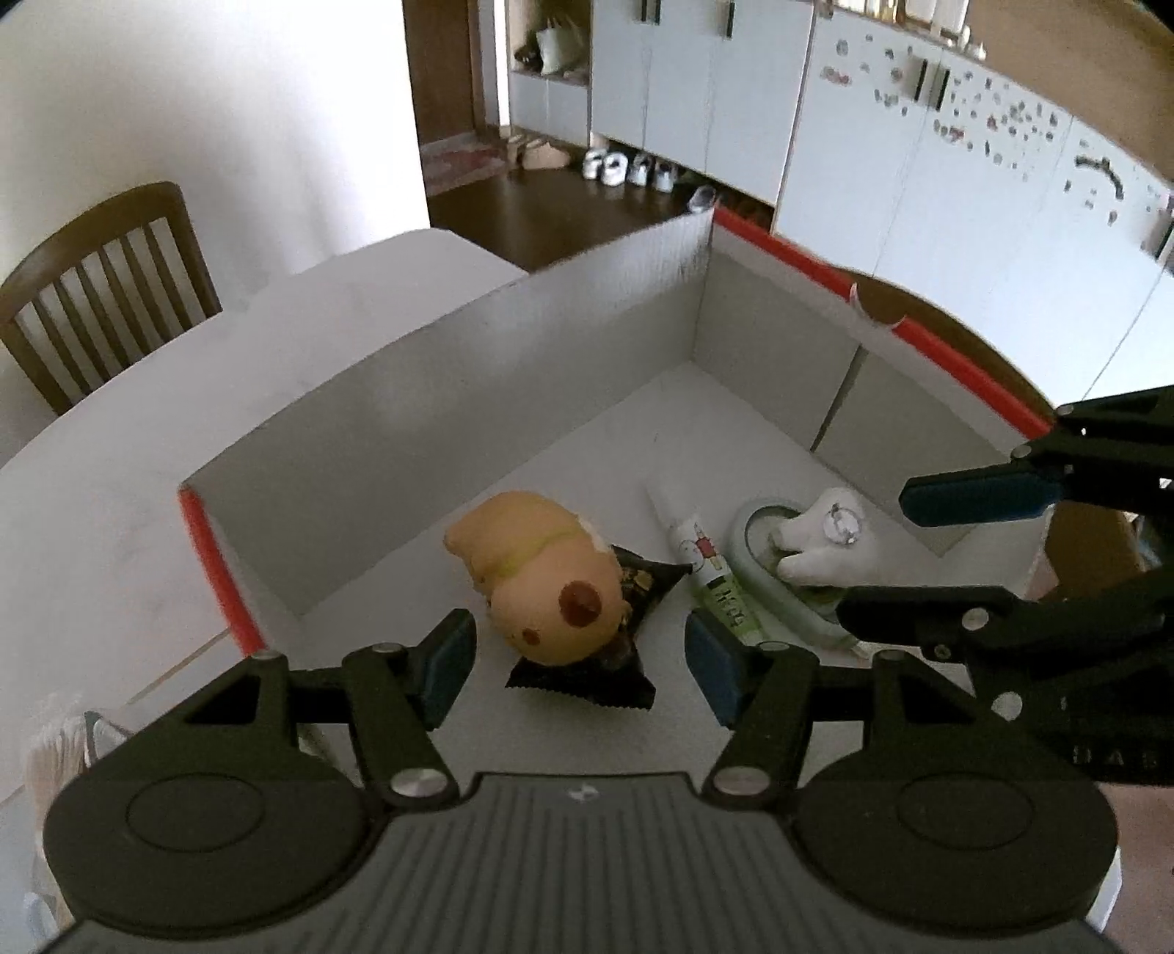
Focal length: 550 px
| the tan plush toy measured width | 4.2 centimeters. |
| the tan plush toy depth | 16.4 centimeters. |
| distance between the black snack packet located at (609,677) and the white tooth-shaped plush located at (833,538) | 11.1 centimeters. |
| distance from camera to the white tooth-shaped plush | 21.4 centimeters. |
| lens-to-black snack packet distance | 18.7 centimeters. |
